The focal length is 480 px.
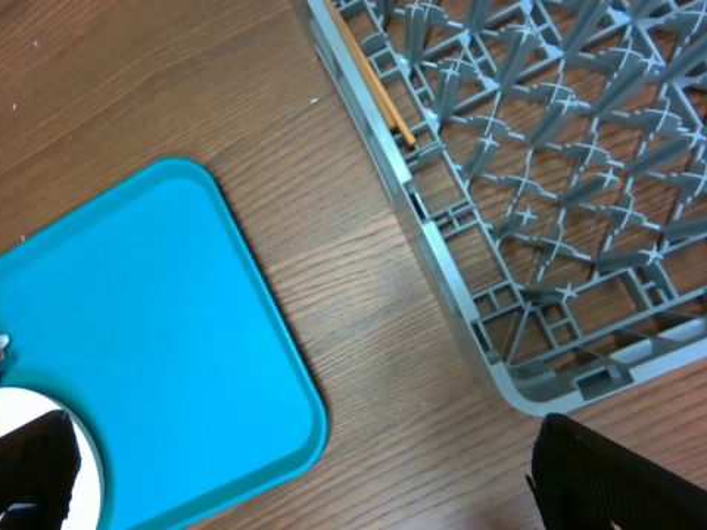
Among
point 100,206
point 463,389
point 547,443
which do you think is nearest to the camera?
point 547,443

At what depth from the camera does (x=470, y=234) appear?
398mm

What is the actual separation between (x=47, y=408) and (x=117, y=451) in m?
0.079

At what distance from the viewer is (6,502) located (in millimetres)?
69

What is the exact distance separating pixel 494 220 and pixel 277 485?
29.0 cm

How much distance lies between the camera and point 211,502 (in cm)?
41.1

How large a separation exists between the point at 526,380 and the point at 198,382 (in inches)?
10.72

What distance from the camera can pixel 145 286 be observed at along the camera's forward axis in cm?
43.2

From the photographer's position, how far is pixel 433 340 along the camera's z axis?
15.92 inches

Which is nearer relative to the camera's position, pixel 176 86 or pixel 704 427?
pixel 704 427

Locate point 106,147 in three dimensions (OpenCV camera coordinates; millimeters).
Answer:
(-242, -115, 446)

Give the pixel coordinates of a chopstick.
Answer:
[374, 89]

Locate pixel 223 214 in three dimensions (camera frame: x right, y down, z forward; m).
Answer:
(-0.117, -0.046, 0.418)

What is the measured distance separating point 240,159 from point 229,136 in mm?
26

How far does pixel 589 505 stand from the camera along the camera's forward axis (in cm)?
8.3

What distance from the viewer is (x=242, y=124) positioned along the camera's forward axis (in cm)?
43.1

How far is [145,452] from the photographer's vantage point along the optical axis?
424 mm

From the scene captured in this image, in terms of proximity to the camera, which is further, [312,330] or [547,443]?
[312,330]
